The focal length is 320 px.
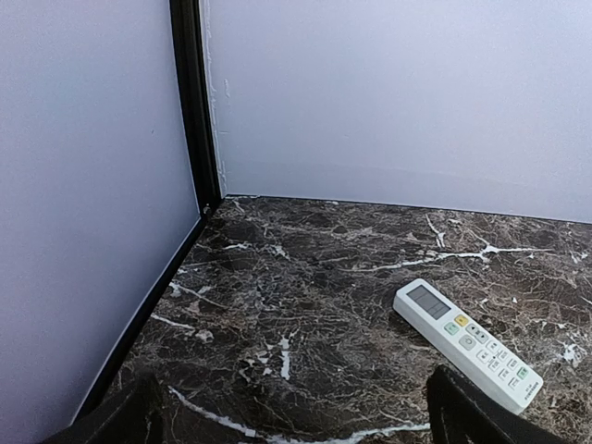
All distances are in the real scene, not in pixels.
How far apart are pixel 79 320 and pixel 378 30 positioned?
44.4cm

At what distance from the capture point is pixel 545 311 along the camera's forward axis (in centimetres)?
24.0

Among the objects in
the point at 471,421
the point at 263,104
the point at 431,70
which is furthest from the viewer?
the point at 263,104

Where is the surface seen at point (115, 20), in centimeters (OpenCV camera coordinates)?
(-17.0, -19.9, 23.6)

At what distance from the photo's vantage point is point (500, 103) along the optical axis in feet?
1.111

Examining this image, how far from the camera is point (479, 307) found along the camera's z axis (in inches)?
10.14

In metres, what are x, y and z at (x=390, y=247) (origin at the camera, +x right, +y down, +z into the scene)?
(0.115, 0.027, 0.342)

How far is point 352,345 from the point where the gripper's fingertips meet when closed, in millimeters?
161

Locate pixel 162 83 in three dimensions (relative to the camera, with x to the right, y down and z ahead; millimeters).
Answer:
(-154, -171, 344)

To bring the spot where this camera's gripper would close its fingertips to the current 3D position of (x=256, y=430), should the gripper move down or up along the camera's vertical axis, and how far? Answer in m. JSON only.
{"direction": "down", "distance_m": 0.085}

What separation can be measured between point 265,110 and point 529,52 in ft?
1.237

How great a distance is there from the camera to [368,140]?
409mm

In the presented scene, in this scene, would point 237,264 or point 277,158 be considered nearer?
point 237,264

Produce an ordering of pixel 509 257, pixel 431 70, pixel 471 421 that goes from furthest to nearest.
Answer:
1. pixel 431 70
2. pixel 509 257
3. pixel 471 421

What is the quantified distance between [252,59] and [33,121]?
0.935 feet

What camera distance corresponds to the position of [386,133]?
1.308 ft

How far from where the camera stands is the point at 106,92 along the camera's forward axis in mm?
248

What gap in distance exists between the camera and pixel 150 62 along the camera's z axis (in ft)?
1.017

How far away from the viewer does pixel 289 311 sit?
274 millimetres

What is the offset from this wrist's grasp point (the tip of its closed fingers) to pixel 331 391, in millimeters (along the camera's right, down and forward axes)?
(29, 67, 113)

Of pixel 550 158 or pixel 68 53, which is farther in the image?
pixel 550 158

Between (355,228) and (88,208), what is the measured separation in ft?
0.954

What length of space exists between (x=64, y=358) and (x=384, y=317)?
0.908ft

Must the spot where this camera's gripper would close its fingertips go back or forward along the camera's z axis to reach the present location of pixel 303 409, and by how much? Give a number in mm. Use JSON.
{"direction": "forward", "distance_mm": 103}

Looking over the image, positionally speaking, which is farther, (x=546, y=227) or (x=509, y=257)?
(x=546, y=227)

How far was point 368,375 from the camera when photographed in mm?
215

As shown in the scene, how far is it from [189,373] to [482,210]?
0.451m
